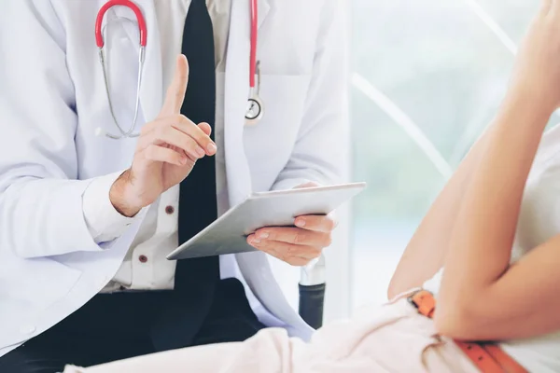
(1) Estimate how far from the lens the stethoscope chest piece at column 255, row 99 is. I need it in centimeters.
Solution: around 112 cm
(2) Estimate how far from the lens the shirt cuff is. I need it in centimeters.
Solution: around 99 cm
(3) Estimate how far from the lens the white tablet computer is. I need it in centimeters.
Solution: around 93 cm
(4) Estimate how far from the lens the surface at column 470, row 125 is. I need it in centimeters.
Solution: around 150 cm
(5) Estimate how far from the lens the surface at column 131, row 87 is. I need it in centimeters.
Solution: around 107 cm
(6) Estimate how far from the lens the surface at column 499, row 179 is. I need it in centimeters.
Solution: around 80 cm
